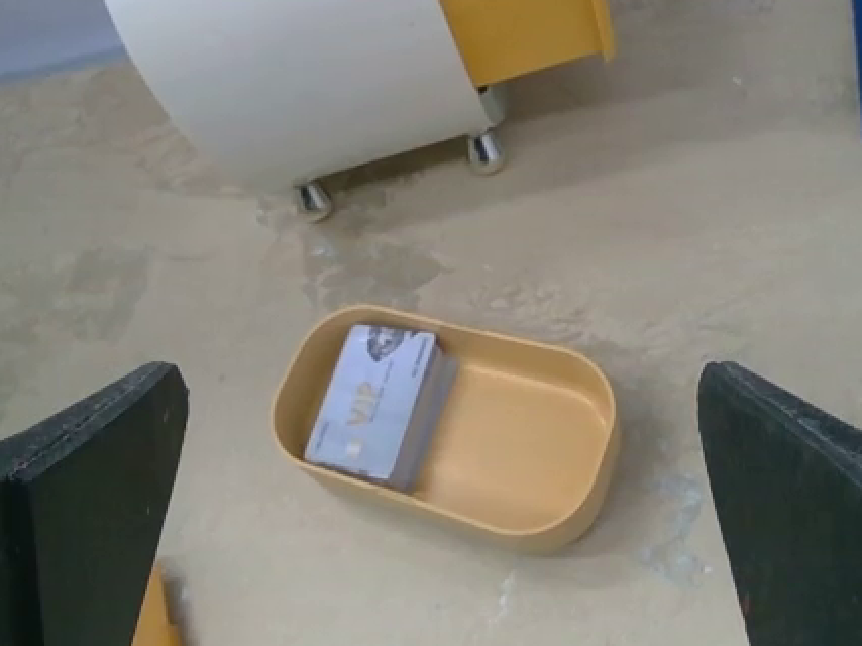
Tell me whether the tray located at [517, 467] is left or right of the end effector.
right
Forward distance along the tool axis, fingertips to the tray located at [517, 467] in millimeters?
141
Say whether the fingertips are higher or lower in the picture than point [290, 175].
lower
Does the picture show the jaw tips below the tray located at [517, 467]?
no
